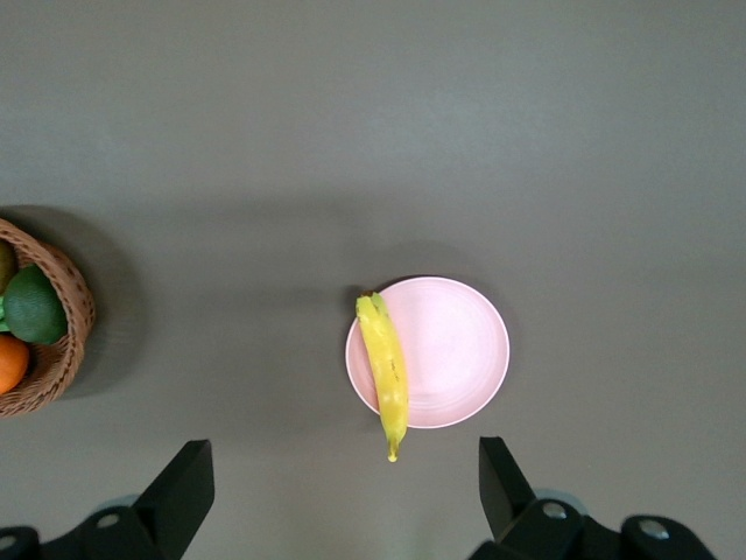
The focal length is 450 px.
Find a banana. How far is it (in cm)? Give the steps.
Location: (377, 326)
Edge pixels: (375, 378), (405, 371)
Size in pixels = √((405 - 375)² + (378 - 371)²) = 31 px
Actual size ≈ 3.7 cm
Distance = focal length × actual size / size in pixels = 450 × 3.7 / 31 = 53.7 cm
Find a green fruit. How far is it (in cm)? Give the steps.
Location: (32, 306)
Edge pixels: (33, 342), (36, 266)
Size in pixels = √((36 - 33)² + (342 - 266)²) = 76 px
Actual size ≈ 8.4 cm
Distance = focal length × actual size / size in pixels = 450 × 8.4 / 76 = 49.7 cm
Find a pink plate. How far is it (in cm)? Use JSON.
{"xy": [451, 331], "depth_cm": 55.3}
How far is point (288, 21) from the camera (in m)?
0.48
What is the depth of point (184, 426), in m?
0.60
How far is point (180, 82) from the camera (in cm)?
49.3
